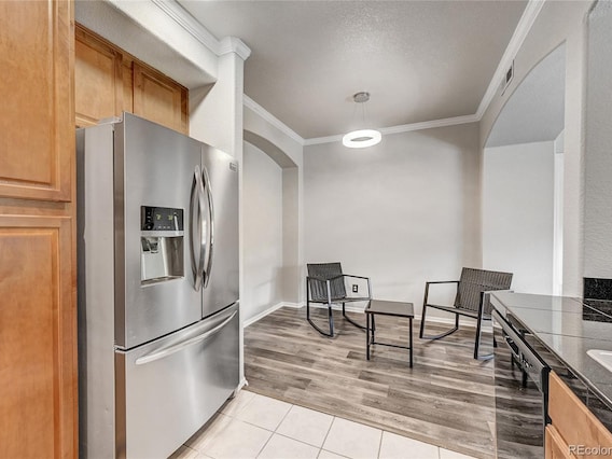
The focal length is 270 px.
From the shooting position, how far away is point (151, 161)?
1.31m

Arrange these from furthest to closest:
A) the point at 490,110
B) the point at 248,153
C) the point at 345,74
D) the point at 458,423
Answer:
the point at 248,153 → the point at 490,110 → the point at 345,74 → the point at 458,423

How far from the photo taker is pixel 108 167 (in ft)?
4.02

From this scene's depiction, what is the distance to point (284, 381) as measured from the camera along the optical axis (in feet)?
7.53

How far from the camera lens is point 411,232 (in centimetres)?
403

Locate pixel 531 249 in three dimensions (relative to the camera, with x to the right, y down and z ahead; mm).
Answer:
(2691, 240, 3418)

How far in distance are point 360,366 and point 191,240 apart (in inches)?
77.8

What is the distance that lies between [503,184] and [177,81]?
376cm

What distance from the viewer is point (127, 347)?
3.94 ft

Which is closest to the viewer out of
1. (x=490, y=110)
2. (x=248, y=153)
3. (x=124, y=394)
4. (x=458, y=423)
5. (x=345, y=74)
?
(x=124, y=394)

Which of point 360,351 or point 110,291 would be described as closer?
point 110,291

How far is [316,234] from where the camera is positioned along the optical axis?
4564mm

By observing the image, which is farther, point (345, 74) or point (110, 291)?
point (345, 74)

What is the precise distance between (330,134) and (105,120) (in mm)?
3404

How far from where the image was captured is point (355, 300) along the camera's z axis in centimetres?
350

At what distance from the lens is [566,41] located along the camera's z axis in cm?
150

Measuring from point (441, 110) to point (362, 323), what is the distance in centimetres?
293

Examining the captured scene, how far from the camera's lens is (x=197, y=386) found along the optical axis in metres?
1.56

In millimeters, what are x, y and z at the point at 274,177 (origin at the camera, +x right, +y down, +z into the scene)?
(-524, -845, 4417)

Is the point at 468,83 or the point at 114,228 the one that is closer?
the point at 114,228

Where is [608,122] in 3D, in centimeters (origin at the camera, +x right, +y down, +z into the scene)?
(133, -47, 128)

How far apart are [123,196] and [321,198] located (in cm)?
351

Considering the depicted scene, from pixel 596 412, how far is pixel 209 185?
5.77 feet
